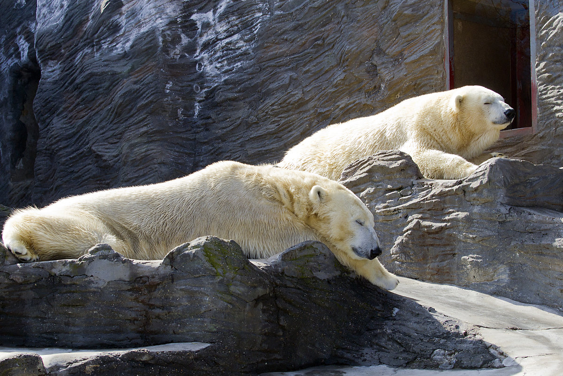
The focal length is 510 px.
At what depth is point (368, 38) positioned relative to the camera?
26.9ft

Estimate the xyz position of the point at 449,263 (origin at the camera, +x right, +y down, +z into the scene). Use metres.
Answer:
(1.54, 0.69, 4.66)

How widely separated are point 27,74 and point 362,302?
454 inches

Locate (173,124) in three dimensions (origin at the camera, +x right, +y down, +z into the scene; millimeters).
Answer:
(-2031, -1185, 9523)

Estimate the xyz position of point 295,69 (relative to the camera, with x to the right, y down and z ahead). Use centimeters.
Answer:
(25, -207, 891)

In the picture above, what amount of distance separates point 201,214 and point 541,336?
2.52m

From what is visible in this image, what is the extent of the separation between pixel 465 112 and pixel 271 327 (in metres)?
4.11

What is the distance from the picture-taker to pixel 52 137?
416 inches

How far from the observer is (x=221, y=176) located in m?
4.14

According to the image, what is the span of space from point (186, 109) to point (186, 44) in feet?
4.14

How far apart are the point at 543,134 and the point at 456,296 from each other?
334 centimetres

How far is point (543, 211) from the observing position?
172 inches

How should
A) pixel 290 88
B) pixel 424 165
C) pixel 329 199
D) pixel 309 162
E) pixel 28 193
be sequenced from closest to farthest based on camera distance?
pixel 329 199 < pixel 424 165 < pixel 309 162 < pixel 290 88 < pixel 28 193

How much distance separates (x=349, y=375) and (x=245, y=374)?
2.01 ft

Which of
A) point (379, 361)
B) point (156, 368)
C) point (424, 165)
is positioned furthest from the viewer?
point (424, 165)

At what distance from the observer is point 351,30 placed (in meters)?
8.39

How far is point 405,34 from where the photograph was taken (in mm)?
7801

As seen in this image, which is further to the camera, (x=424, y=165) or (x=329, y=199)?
(x=424, y=165)

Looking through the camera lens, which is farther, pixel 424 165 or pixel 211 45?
pixel 211 45

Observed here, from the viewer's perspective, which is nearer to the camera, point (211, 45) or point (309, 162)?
point (309, 162)

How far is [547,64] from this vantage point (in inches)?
256

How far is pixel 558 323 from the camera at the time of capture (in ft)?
12.3

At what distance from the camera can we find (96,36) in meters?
10.1
